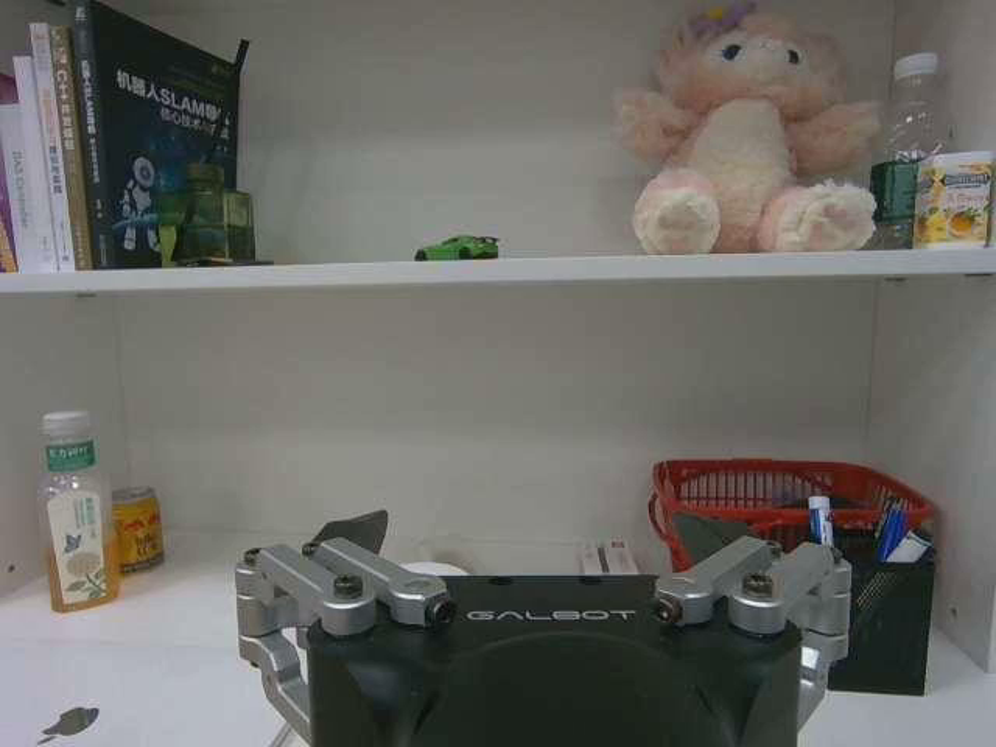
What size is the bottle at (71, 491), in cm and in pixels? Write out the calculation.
True size: about 20.3 cm
Opposite edges: (61, 413), (88, 605)
Size in the image = sqrt((88 - 61)^2 + (605 - 413)^2) = 194 px
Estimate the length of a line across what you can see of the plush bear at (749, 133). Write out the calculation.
True size: about 23.4 cm
Opposite edges: (618, 133), (876, 133)
Size in the image = 876 - 618 = 258 px
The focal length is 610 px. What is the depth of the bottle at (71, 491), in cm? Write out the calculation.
Depth = focal length * true size / size in the image = 610 * 20.3 / 194 = 63.8 cm
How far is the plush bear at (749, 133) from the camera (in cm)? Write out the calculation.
Depth = focal length * true size / size in the image = 610 * 23.4 / 258 = 55.3 cm
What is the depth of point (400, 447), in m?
0.795
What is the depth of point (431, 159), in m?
0.739
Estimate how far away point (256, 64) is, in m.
0.750
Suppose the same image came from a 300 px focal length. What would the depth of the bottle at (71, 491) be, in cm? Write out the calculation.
Depth = focal length * true size / size in the image = 300 * 20.3 / 194 = 31.4 cm
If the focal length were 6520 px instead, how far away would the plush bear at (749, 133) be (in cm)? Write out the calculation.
Depth = focal length * true size / size in the image = 6520 * 23.4 / 258 = 591.3 cm
